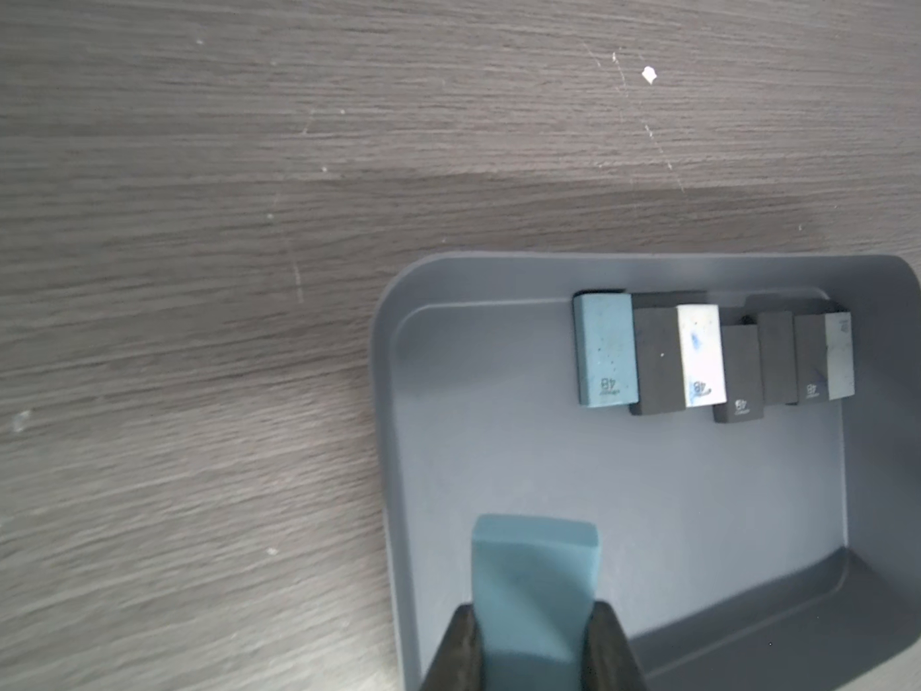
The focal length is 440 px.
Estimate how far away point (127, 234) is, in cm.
13.6
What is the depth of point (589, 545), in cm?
7.5
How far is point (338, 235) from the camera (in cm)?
15.9
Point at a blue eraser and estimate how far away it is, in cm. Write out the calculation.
Pixel: (537, 557)
Endpoints: (478, 627), (584, 635)
Apparent size = √((584 − 478)² + (635 − 627)²) = 106 px
Physical size ≈ 1.9 cm
Depth = focal length × physical size / apparent size = 440 × 1.9 / 106 = 7.9 cm
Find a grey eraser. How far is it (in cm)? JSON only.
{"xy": [740, 337], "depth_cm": 22.0}
